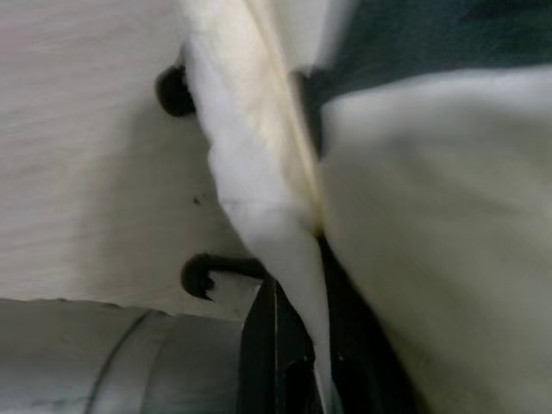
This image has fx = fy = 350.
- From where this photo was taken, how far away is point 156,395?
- 4.6 inches.
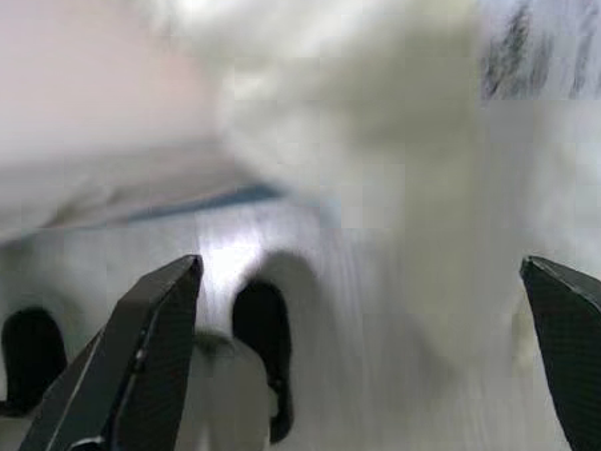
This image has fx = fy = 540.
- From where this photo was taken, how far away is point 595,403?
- 3.4 inches.
